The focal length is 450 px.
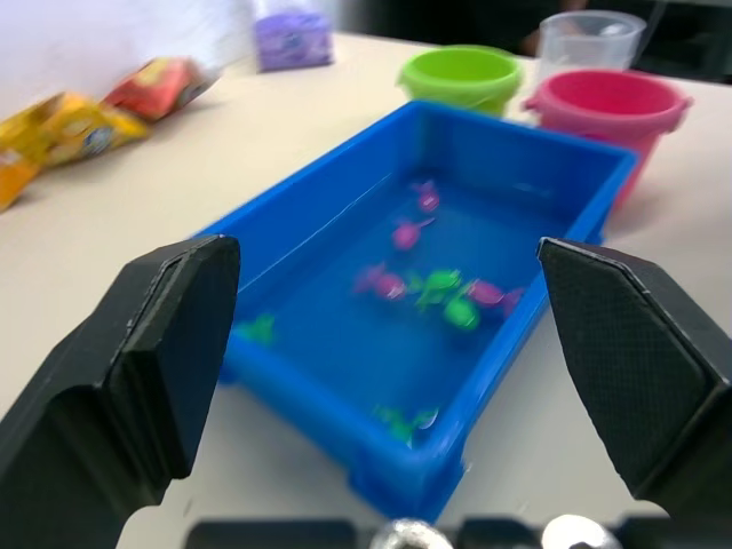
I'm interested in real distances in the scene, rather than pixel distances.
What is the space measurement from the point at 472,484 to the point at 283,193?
213 mm

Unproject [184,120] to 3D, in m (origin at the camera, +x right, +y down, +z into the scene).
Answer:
(-0.246, -0.208, 0.611)

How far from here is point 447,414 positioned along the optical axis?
0.18 m

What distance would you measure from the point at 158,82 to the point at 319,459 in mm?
528

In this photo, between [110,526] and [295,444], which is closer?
[110,526]

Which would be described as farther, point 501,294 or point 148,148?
point 148,148

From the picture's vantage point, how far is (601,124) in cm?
34.7

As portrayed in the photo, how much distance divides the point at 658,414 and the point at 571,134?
0.35 meters

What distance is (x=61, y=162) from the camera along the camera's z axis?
1.689 ft

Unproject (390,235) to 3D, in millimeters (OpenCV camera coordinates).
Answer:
(21, -31, 372)

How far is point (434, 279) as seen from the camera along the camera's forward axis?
325 millimetres

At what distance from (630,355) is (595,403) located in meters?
0.01

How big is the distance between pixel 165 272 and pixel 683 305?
0.08 meters

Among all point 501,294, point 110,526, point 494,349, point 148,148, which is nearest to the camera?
point 110,526

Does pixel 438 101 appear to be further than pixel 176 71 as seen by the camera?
No

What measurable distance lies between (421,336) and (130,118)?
51.6cm

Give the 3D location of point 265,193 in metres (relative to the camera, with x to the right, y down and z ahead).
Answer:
(-0.067, -0.053, 0.305)

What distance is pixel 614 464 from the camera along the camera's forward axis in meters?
0.07

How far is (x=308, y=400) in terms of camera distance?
0.616ft

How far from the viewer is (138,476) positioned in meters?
0.06

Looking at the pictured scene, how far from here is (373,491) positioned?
20.3 cm

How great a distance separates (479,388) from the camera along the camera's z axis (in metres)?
0.19

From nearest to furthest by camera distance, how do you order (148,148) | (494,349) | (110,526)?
(110,526) < (494,349) < (148,148)
